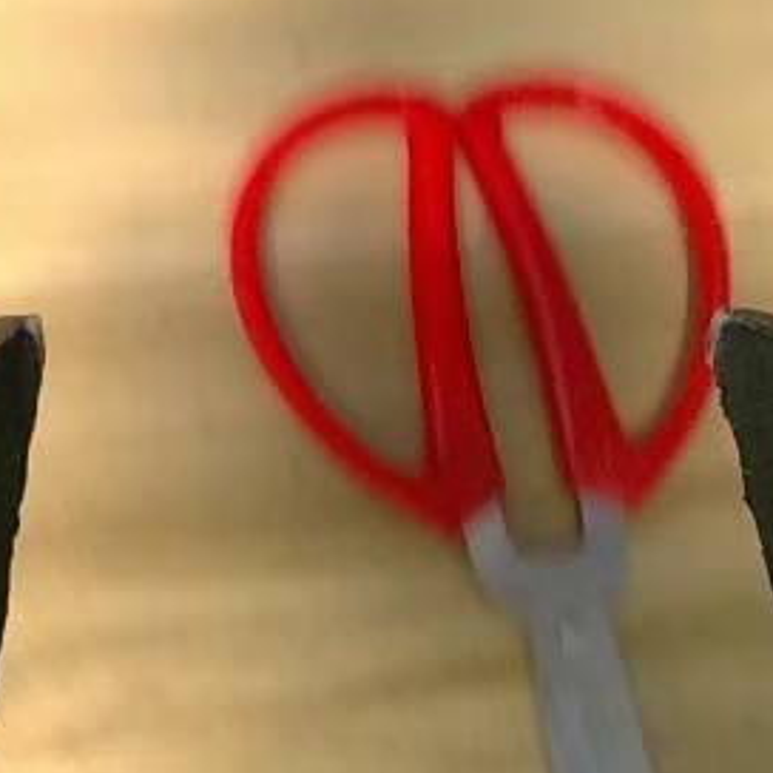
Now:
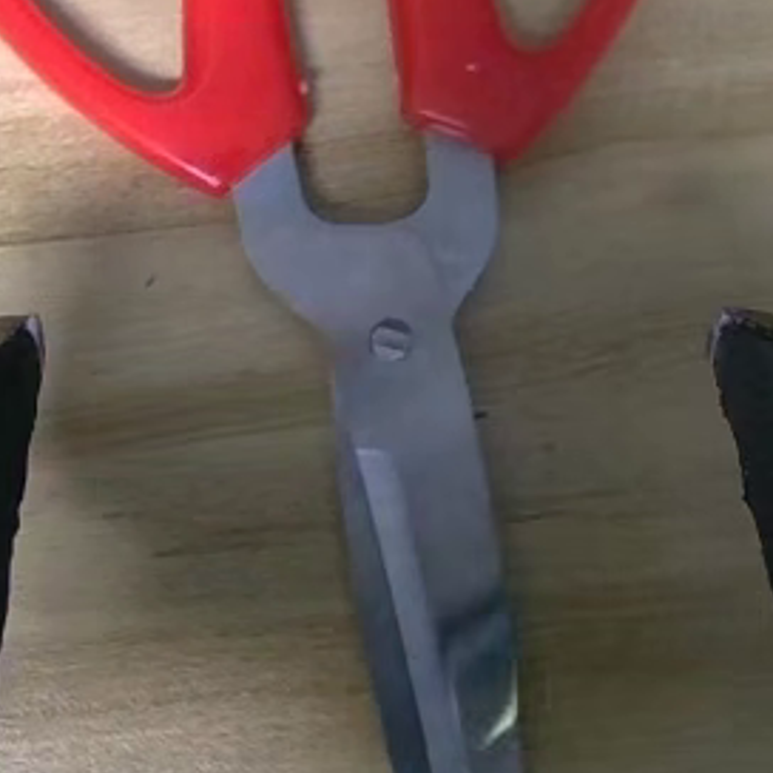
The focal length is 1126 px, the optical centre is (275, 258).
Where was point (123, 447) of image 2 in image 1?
[401, 708]
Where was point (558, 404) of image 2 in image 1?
[677, 678]
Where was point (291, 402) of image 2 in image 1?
[506, 677]
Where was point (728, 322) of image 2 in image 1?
on the gripper
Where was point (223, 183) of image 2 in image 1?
[454, 532]
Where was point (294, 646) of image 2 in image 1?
out of view
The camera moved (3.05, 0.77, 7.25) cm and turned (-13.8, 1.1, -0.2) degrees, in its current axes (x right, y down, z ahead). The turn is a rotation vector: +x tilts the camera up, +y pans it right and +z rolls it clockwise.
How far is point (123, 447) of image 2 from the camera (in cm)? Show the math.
In image 1: (401, 708)
Lens distortion: small
With the camera's turn undone = (401, 708) rotated by (13.8, -1.1, 0.2) degrees = (371, 416)
Parallax in x = 371 - 123 = 248 px
Pixels from centre = 371 - 275 = 96 px
Depth = (focal length · move right - pixels from centre · move ahead) / parallax = (1126 · 3.05 - 96 · 7.25) / 248 = (3434.3 - 696) / 248 = 2738.3 / 248 = 11.0 cm
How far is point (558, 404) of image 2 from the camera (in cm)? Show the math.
In image 1: (677, 678)
Lens distortion: small
With the camera's turn undone = (677, 678) rotated by (13.8, -1.1, 0.2) degrees = (630, 389)
Parallax in x = 630 - 558 = 72 px
Pixels from centre = 630 - 275 = 355 px
Depth = (focal length · move right - pixels from centre · move ahead) / parallax = (1126 · 3.05 - 355 · 7.25) / 72 = (3434.3 - 2573.75) / 72 = 860.55 / 72 = 12.0 cm
